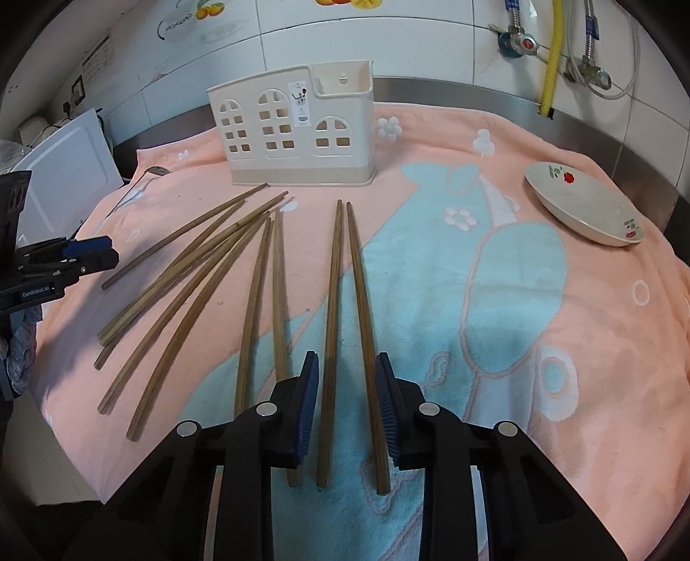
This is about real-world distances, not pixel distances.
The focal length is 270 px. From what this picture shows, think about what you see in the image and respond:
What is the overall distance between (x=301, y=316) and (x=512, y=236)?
0.653ft

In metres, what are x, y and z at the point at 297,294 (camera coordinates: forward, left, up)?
(0.182, 0.033, -0.001)

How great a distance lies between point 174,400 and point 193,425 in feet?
0.318

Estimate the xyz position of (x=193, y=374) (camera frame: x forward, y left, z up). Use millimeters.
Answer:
(145, 97, -52)

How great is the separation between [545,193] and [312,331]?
0.315m

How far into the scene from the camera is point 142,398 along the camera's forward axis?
0.426ft

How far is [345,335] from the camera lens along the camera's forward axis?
6.20 inches

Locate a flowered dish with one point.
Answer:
(587,212)

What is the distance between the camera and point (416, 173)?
29.6 centimetres

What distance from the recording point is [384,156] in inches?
13.12

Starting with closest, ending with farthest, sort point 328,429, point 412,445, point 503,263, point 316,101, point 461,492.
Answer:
point 461,492 → point 412,445 → point 328,429 → point 503,263 → point 316,101

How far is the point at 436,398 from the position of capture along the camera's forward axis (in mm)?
127

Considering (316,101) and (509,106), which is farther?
(509,106)

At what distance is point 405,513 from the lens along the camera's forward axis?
8.9 centimetres

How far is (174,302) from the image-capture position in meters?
0.183

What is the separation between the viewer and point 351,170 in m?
0.266

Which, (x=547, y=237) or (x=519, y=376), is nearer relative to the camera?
(x=519, y=376)

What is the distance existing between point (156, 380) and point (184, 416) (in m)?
0.038
